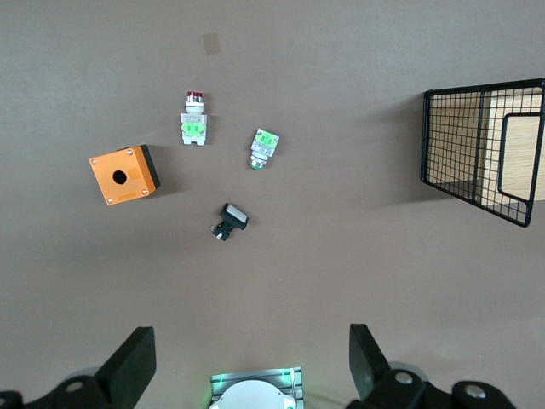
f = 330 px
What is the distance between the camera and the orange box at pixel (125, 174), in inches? The orange box at pixel (125, 174) sits about 20.1 in away.
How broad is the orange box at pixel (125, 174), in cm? It measures about 8.8 cm.
